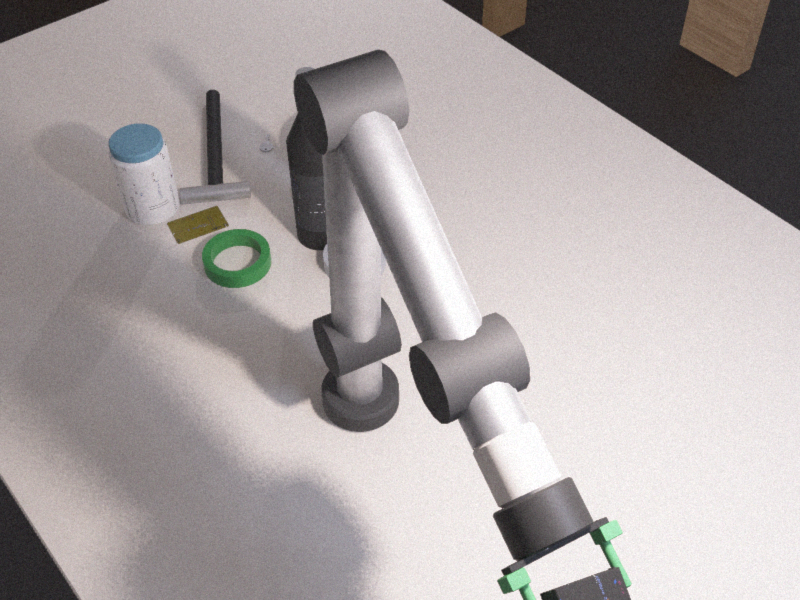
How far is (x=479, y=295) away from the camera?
150.4cm

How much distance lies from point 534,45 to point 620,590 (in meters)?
2.618

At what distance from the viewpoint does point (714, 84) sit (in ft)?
10.260

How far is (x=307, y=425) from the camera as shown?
135.2cm

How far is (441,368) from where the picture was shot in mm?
905

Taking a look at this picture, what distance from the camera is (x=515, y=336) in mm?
929

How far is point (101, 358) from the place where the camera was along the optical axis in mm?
1431

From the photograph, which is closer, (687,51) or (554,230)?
(554,230)

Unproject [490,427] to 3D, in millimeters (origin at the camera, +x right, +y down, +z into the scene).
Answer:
(81, 114, 910)

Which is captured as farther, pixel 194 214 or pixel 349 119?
pixel 194 214

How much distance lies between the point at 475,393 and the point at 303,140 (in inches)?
24.63

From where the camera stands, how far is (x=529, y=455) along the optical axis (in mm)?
902

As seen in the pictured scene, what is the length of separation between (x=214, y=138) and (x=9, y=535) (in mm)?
999

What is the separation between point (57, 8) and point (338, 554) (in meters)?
2.790

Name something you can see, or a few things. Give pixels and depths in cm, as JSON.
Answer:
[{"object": "hammer", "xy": [214, 163], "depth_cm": 167.0}, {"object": "jar", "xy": [143, 173], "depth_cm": 152.7}]

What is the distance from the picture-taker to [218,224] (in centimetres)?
160.9

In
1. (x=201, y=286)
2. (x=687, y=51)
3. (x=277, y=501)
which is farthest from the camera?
(x=687, y=51)

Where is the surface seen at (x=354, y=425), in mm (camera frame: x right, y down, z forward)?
(-59, 164, 1329)
